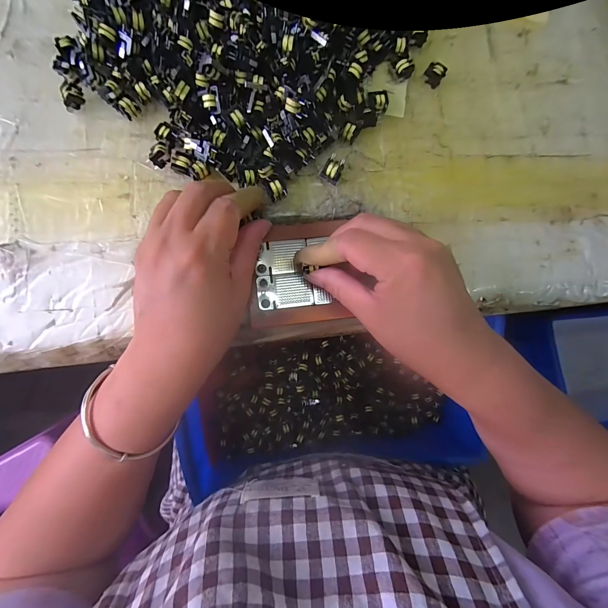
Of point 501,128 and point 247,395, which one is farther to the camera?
point 247,395

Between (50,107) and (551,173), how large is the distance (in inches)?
15.81

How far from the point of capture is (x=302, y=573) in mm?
171

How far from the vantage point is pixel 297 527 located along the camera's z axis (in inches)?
7.29

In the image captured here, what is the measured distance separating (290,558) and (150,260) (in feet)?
0.620

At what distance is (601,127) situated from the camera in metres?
0.263

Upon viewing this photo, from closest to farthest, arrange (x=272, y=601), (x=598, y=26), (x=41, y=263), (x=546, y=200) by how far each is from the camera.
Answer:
(x=272, y=601)
(x=41, y=263)
(x=546, y=200)
(x=598, y=26)

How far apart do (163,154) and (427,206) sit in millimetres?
201

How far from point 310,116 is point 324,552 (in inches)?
11.07

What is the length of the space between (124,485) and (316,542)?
0.142 meters

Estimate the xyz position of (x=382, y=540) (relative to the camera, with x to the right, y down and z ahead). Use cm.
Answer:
(4.5, 13.7, 17.3)

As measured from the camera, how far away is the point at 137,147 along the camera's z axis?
8.90 inches

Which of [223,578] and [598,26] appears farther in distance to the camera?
[598,26]

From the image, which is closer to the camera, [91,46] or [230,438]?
[91,46]

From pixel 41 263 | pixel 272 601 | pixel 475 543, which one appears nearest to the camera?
pixel 272 601

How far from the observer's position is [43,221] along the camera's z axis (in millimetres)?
213

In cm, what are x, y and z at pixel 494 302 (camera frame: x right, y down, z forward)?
(16.1, -0.1, 25.4)

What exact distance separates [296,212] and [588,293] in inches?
10.41

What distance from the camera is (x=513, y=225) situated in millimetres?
243

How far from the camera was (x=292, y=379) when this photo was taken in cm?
37.4

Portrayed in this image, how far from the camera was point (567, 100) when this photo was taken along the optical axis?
266 mm

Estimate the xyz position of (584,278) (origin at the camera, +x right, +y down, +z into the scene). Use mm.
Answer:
(241, -22, 258)

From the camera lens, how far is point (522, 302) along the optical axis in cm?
25.9
